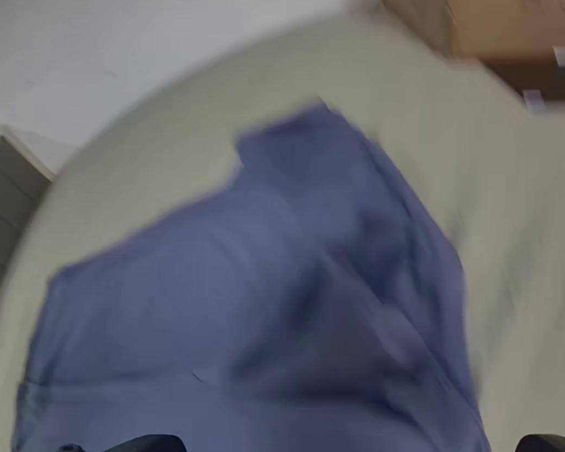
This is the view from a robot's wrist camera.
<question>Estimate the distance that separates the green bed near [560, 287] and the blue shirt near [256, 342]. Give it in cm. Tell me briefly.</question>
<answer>Roughly 26.3 centimetres.</answer>
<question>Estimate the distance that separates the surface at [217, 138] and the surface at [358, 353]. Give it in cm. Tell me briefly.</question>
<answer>Roughly 43.9 centimetres.</answer>
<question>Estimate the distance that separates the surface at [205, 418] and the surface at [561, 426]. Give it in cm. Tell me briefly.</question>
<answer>Roughly 28.0 centimetres.</answer>
